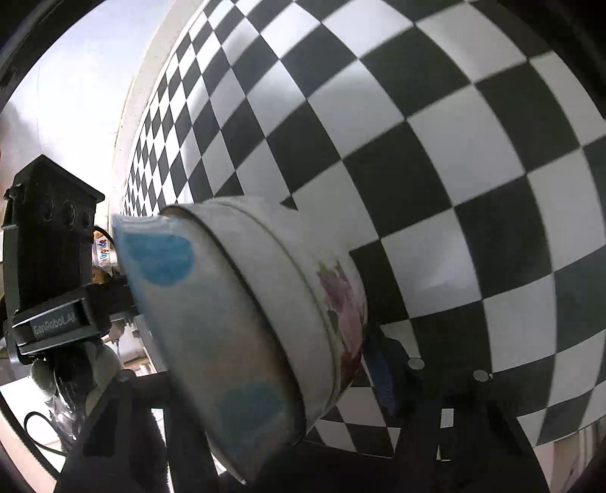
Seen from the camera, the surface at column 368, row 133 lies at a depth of 8.6 cm.
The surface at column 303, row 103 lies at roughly 10.1 cm from the camera.
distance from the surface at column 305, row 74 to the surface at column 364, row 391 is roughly 18.5 cm
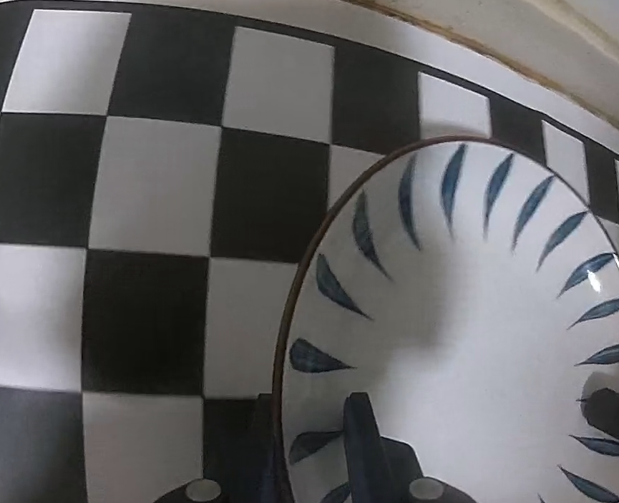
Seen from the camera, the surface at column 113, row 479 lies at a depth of 11.4 cm.
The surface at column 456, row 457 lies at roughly 14.9 cm from the camera.
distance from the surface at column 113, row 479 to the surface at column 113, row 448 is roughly 1.1 cm
